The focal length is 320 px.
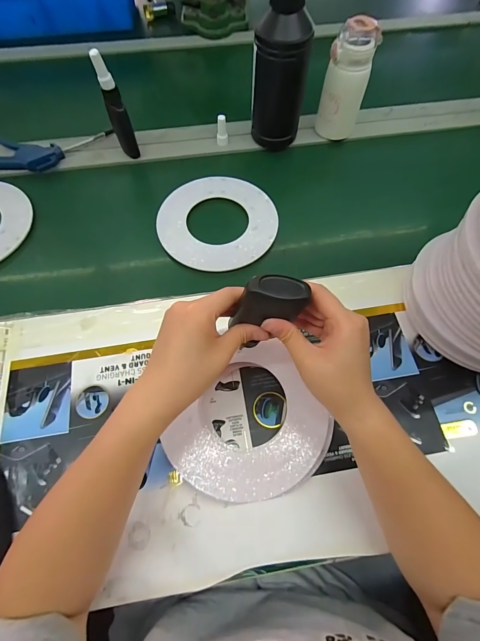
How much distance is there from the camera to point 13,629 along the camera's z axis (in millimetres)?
235

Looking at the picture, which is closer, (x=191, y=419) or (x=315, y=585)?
(x=191, y=419)

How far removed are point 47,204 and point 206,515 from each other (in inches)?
21.37

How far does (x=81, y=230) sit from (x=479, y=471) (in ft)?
2.221

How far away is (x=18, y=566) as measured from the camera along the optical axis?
25.4 cm

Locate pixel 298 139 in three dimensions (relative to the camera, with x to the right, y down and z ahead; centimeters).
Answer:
(11.3, -34.7, 61.1)

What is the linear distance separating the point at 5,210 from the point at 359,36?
623 millimetres

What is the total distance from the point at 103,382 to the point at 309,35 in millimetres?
574

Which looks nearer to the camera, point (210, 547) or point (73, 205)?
point (210, 547)

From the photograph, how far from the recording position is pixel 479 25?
0.932 m

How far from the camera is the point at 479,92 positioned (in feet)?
3.442

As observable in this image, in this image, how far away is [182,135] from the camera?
61.8cm

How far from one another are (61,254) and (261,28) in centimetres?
47.0

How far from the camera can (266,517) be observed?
1.155ft

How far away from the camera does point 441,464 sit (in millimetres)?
394

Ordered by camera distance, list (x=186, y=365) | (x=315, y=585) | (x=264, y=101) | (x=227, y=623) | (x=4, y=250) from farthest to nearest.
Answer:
(x=264, y=101)
(x=4, y=250)
(x=315, y=585)
(x=227, y=623)
(x=186, y=365)

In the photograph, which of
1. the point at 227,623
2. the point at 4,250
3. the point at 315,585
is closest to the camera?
the point at 227,623

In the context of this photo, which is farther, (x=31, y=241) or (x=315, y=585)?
(x=31, y=241)

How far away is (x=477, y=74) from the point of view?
1019mm

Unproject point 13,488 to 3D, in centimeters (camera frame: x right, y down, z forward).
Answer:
(-25.6, 18.9, 35.8)

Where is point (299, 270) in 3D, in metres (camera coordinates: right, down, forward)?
(0.096, -0.080, 0.511)

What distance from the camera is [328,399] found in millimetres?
278

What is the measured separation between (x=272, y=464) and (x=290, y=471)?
2.0 centimetres
